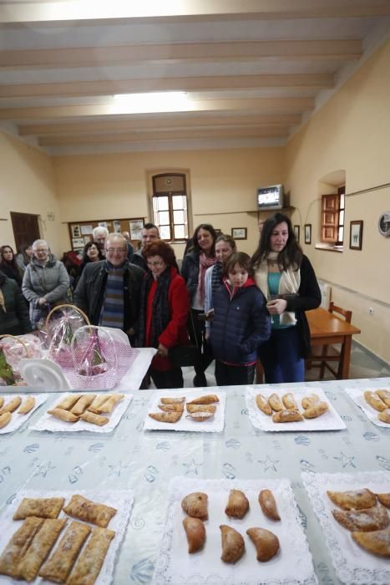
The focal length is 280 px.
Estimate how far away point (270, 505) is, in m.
0.739
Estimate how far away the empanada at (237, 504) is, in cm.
74.0
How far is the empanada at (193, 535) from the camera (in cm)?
68.3
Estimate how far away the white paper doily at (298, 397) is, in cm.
103.4
